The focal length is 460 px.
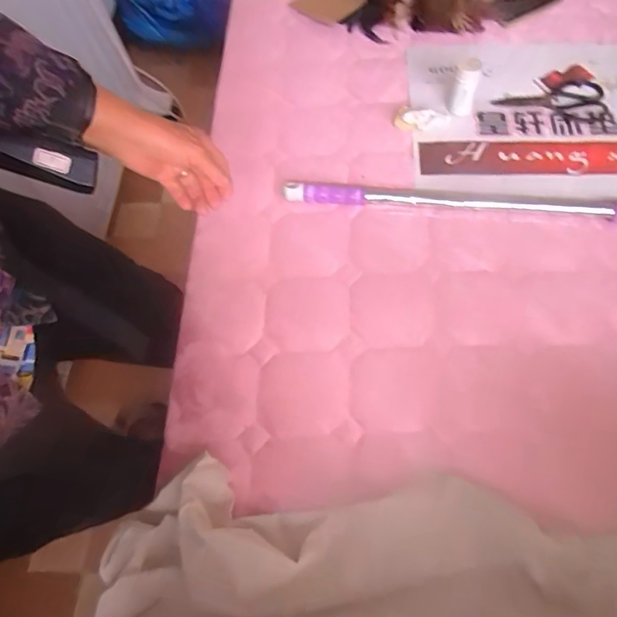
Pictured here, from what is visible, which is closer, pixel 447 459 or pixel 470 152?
pixel 447 459

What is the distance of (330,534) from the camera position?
0.53 meters

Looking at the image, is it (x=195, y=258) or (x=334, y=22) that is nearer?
(x=195, y=258)

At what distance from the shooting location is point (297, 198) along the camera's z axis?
29.72 inches

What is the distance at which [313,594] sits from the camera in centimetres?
50.8

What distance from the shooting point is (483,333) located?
25.10 inches

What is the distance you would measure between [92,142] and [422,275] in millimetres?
459

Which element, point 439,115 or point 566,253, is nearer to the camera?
point 566,253

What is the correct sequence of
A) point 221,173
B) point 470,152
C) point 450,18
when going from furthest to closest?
point 450,18 > point 470,152 > point 221,173

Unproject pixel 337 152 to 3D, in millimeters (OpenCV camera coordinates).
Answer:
(56, -278, 812)

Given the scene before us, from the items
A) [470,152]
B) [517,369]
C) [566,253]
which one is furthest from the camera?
[470,152]

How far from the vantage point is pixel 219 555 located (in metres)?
0.52

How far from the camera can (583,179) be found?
736 mm

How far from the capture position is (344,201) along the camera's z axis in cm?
74.2

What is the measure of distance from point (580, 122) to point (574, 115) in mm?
17

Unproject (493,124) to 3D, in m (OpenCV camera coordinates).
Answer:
(0.338, -0.335, 0.801)

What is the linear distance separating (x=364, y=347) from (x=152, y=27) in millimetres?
1465

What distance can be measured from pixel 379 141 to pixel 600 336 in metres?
0.48

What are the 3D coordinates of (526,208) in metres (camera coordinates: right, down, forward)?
(0.359, -0.164, 0.717)

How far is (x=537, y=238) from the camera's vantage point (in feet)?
2.28

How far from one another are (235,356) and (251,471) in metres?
0.16

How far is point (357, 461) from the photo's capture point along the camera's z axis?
59.0 centimetres

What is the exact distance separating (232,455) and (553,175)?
2.248 ft
